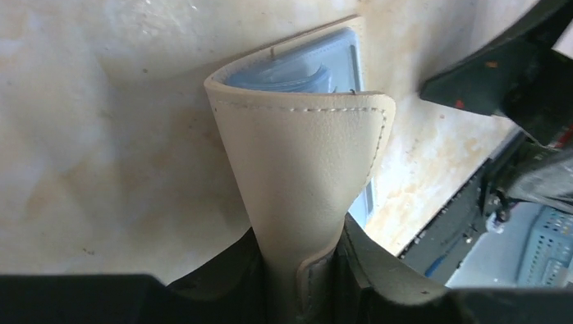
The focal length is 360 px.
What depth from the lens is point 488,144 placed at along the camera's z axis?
1.155 feet

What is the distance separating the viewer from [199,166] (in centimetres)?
12.9

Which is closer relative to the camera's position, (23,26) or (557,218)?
(23,26)

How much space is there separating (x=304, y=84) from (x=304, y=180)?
5.5cm

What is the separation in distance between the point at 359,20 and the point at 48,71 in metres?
0.125

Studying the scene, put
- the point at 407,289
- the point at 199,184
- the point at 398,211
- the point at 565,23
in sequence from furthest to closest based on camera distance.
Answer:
the point at 398,211 → the point at 565,23 → the point at 199,184 → the point at 407,289

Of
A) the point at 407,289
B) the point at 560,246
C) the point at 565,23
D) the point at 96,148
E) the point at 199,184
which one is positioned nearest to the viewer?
the point at 407,289

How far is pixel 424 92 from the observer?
0.701 ft

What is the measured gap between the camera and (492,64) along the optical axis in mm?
207

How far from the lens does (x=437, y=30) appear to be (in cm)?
21.4

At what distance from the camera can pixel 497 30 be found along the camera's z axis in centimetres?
27.8

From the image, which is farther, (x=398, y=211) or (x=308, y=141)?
(x=398, y=211)

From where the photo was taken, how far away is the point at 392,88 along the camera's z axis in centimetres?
19.9

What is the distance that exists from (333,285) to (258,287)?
3.3 cm

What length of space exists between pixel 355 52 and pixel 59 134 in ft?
0.402

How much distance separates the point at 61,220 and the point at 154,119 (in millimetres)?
39

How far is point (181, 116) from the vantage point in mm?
120

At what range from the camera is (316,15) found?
0.475 ft

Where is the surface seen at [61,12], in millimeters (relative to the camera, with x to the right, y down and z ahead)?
(-55, -36, 90)

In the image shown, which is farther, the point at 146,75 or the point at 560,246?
the point at 560,246

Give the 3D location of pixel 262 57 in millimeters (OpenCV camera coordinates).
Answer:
(-9, -38, 132)

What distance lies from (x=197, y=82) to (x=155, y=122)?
0.062 ft

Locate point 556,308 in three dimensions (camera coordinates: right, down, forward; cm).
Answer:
(2.5, 1.4, 3.1)
